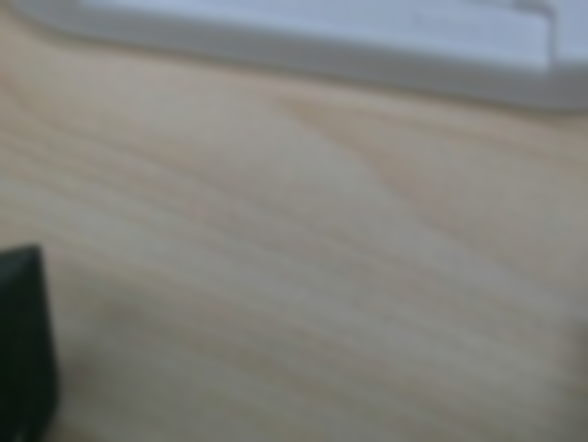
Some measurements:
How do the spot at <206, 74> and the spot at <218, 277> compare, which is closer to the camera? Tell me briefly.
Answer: The spot at <218, 277>.
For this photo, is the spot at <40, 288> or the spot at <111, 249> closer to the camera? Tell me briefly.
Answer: The spot at <40, 288>.
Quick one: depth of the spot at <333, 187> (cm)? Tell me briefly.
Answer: Looks like 11.3cm.
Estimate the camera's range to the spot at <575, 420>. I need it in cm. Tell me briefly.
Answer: Around 9.3cm.
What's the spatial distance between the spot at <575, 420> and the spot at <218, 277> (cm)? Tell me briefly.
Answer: Estimated: 6.1cm.
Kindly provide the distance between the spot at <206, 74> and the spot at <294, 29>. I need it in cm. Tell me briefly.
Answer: Looks like 2.0cm.
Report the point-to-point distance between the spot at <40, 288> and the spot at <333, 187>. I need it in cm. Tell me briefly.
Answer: The distance is about 5.5cm.
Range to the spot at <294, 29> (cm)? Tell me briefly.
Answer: It's about 11.9cm away.
